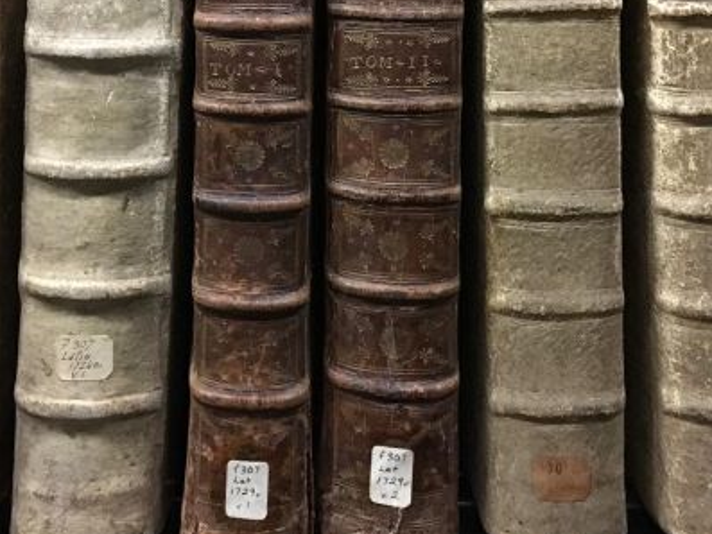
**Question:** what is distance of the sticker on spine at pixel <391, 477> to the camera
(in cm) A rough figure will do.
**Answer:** 79 centimeters.

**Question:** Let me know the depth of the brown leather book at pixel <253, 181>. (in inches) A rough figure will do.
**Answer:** Approximately 31 inches.

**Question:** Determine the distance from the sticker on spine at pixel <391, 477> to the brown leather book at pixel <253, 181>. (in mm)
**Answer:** The distance is about 175 millimeters.

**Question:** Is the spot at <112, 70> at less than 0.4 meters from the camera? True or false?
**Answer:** false

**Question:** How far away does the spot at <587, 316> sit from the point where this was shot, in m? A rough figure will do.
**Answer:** The spot at <587, 316> sits about 0.79 meters away.

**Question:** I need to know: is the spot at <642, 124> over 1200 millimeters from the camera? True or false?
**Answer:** false

